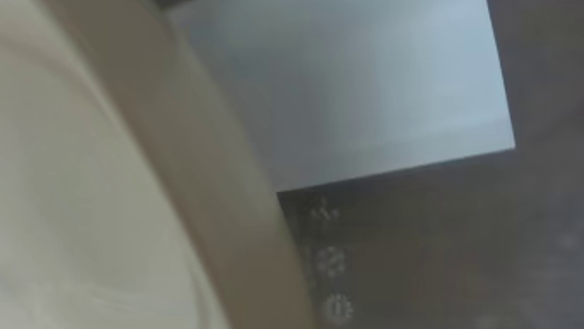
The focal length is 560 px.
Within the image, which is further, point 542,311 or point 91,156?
point 542,311

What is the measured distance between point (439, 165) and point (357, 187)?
0.088 feet

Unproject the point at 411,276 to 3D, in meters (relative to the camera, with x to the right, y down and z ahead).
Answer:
(0.036, 0.034, 0.167)

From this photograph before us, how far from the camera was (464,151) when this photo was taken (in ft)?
0.512

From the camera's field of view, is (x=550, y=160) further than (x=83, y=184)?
Yes

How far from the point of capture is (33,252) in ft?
0.437

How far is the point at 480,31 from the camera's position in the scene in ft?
0.497

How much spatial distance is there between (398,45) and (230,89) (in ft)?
0.204

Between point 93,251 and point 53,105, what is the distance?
0.034 metres

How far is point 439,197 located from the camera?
161 mm

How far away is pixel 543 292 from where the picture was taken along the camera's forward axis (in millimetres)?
149

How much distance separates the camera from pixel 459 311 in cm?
16.0

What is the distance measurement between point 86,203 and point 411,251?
94 millimetres

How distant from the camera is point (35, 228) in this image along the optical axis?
131 millimetres

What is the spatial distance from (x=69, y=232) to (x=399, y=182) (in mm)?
93

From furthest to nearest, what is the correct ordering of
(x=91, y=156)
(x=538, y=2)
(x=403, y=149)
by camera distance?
(x=403, y=149) → (x=538, y=2) → (x=91, y=156)

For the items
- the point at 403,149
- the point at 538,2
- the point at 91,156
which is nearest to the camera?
the point at 91,156

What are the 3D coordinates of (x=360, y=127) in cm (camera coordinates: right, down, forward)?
(2.1, -1.1, 17.1)

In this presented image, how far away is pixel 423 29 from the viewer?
15.9 centimetres

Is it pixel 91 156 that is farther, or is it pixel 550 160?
pixel 550 160

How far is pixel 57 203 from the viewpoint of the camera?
0.410 ft

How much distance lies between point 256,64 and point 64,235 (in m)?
0.088

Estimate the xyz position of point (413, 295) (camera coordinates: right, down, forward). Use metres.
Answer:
(0.037, 0.040, 0.167)
